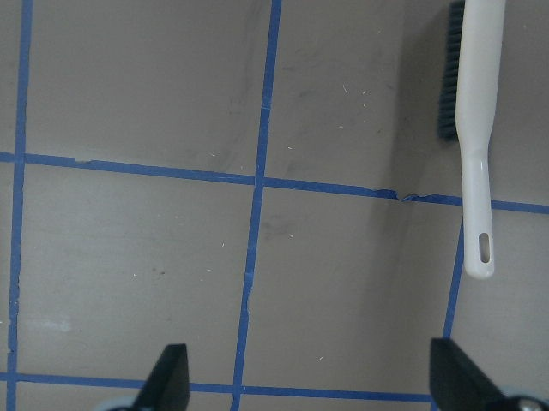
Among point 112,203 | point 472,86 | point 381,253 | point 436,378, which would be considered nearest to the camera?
point 436,378

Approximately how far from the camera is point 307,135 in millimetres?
424

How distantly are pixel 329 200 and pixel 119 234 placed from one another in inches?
8.94

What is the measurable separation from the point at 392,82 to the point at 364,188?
0.116 meters

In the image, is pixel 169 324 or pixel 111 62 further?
pixel 169 324

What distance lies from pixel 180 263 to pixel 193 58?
8.44 inches

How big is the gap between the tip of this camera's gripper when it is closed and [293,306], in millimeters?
292

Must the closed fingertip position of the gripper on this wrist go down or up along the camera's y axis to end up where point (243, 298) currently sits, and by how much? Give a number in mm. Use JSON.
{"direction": "down", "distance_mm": 44}

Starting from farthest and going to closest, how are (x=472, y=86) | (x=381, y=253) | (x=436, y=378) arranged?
1. (x=381, y=253)
2. (x=472, y=86)
3. (x=436, y=378)

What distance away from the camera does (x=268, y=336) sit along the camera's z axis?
449mm

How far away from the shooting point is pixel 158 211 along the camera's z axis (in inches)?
16.58

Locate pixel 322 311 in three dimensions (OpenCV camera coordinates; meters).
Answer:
(0.053, 0.118, 0.450)

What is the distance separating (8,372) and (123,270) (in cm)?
17.2

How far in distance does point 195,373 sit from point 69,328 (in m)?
0.145

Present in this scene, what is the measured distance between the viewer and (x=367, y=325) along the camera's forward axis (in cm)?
45.7

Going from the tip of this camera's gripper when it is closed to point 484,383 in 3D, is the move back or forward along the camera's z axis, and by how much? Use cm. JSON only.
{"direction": "back", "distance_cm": 4.8}

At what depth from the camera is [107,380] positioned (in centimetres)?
44.1

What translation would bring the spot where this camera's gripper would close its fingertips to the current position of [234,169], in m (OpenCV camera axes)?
(-0.056, -0.097, 0.262)

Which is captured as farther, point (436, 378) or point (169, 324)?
point (169, 324)

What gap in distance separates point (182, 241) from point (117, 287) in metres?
0.086

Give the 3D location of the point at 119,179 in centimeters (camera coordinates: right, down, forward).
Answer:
(-16.2, -2.9, 41.4)

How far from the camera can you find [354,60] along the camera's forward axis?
16.43 inches

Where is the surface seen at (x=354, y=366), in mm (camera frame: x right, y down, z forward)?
(92, 185, 462)

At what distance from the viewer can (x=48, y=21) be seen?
1.276 ft

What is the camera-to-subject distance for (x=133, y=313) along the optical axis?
0.433 m

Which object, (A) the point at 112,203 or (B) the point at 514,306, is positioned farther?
(B) the point at 514,306

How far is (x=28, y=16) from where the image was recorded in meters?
0.387
